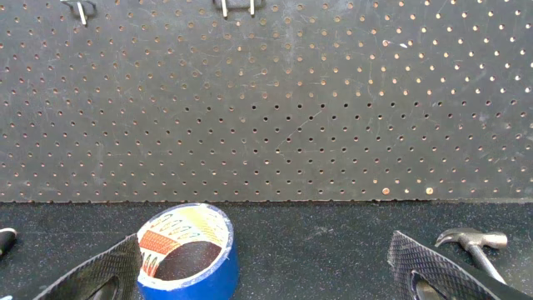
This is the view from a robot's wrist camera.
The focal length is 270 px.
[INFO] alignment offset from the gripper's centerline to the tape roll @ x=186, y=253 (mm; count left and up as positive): (82, -145)
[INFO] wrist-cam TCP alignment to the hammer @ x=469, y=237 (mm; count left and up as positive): (-196, -123)
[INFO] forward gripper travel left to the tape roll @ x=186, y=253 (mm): 117
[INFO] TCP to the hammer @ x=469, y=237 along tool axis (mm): 123
